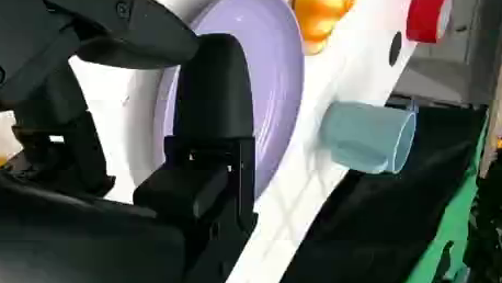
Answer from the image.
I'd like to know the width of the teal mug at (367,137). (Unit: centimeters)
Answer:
Roughly 11.0 cm
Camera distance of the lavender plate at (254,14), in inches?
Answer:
Roughly 13.8 in
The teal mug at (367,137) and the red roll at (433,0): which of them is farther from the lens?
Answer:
The red roll
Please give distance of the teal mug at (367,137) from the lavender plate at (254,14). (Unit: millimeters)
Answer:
Roughly 245 mm
